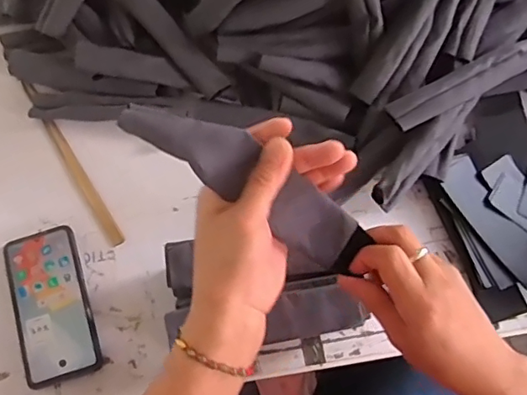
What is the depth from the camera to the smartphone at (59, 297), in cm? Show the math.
Opposite edges: (33, 234), (67, 379)
True span parallel to the image plane ~ 16.0 cm
Span in pixels = sqrt((67 - 33)**2 + (379 - 234)**2) = 149 px
Focal length ~ 520 px
Depth = focal length * true span / span in pixels = 520 * 16.0 / 149 = 55.8 cm
